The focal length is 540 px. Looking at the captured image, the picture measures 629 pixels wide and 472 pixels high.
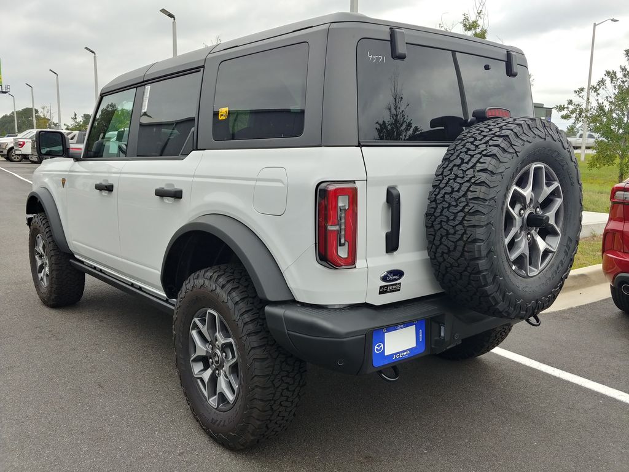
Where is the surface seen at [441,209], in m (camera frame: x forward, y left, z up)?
(2.29, -0.54, 0.11)

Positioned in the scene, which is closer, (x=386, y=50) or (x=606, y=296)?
(x=386, y=50)

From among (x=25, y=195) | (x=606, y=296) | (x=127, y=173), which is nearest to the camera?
(x=127, y=173)

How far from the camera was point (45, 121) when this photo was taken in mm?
67375

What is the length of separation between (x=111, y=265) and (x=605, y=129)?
44.6 ft

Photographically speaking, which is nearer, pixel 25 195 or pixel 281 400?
pixel 281 400

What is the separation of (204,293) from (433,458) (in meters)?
1.36

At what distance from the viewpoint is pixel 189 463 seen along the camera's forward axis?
8.36ft

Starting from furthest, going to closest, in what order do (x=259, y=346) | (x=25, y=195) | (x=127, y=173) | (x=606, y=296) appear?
(x=25, y=195) → (x=606, y=296) → (x=127, y=173) → (x=259, y=346)

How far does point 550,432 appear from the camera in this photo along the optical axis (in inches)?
113

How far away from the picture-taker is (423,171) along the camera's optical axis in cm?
244

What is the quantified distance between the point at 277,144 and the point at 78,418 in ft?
6.02

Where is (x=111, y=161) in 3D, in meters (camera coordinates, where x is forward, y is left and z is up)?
(3.79, 1.42, 0.52)

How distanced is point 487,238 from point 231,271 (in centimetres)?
120

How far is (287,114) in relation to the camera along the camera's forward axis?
2490mm

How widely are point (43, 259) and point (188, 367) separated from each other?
8.74 feet

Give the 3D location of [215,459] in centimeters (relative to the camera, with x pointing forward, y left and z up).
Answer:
(259, 47, -107)

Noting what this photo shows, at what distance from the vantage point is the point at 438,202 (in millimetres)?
2311

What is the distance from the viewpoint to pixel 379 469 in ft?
8.27

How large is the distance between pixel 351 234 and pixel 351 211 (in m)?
0.10

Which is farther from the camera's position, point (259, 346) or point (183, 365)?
point (183, 365)

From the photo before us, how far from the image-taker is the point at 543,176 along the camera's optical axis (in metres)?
2.46

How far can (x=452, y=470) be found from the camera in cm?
251
